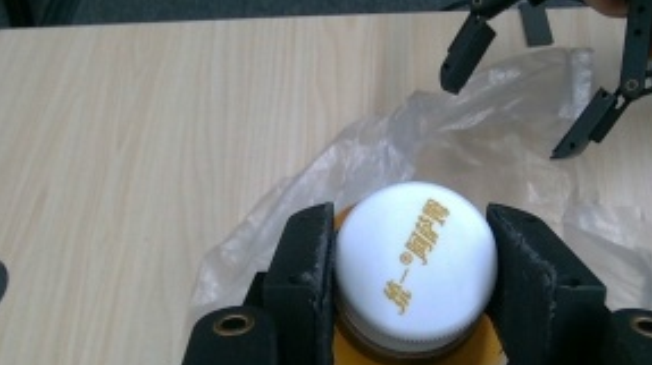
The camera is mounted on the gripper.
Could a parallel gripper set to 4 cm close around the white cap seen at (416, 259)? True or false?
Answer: true
